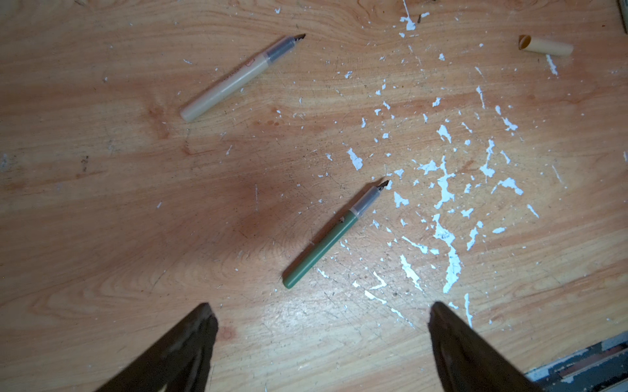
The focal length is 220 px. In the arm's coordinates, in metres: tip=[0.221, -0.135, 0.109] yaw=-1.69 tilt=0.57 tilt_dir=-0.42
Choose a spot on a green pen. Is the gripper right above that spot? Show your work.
Green pen: at (356, 211)
Going straight down, the gripper lands at: (297, 262)
Error right in the image ≈ 0.051 m
Error up in the image ≈ 0.039 m
Image right, in the arm's axes = (cos(yaw), sin(yaw)) = (cos(-1.69), sin(-1.69)) = (-0.119, -0.993)
Image up, in the arm's axes = (-sin(yaw), cos(yaw)) = (0.993, -0.119)
Move = error right * image right + error up * image up = 0.051 * (-0.119, -0.993) + 0.039 * (0.993, -0.119) = (0.033, -0.055) m
Goal = tip + move = (0.221, -0.135) + (0.033, -0.055) = (0.254, -0.190) m
Distance to move = sqrt(0.033^2 + (-0.055)^2) = 0.064 m
Lined up (within 0.02 m)? 0.064 >= 0.02, so no
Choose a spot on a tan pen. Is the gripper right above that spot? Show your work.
Tan pen: at (256, 66)
Going straight down, the gripper lands at: (297, 262)
Error right in the image ≈ -0.035 m
Error up in the image ≈ 0.151 m
Image right, in the arm's axes = (cos(yaw), sin(yaw)) = (cos(-1.69), sin(-1.69)) = (-0.119, -0.993)
Image up, in the arm's axes = (-sin(yaw), cos(yaw)) = (0.993, -0.119)
Move = error right * image right + error up * image up = -0.035 * (-0.119, -0.993) + 0.151 * (0.993, -0.119) = (0.154, 0.017) m
Goal = tip + move = (0.221, -0.135) + (0.154, 0.017) = (0.375, -0.118) m
Distance to move = sqrt(0.154^2 + 0.017^2) = 0.155 m
Lined up (within 0.02 m)? 0.155 >= 0.02, so no
